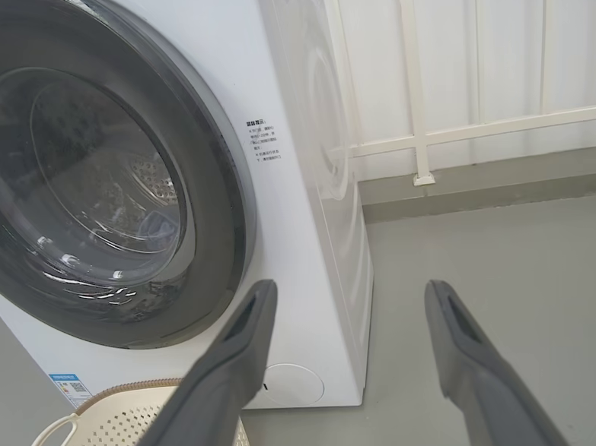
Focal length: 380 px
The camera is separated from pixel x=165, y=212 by 54 cm.
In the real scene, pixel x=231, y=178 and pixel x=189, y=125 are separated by 6 cm, point to point.
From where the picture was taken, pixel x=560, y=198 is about 103 cm away.
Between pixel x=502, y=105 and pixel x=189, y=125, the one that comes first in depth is pixel x=189, y=125.
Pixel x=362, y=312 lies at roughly 68 cm from the camera.
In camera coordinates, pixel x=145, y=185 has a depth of 53 cm.
